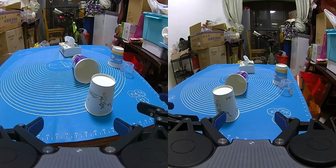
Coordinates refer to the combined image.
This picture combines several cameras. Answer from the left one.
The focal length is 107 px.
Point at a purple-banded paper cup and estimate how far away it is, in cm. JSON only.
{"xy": [84, 69], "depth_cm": 30.8}
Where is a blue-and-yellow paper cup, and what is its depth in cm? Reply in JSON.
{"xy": [116, 58], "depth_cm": 41.5}
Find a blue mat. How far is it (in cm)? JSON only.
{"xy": [36, 85], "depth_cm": 32.0}
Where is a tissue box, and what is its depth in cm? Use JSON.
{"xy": [69, 49], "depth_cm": 48.5}
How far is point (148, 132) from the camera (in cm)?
7.8
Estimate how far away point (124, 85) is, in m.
0.335
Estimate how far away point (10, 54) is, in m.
0.914
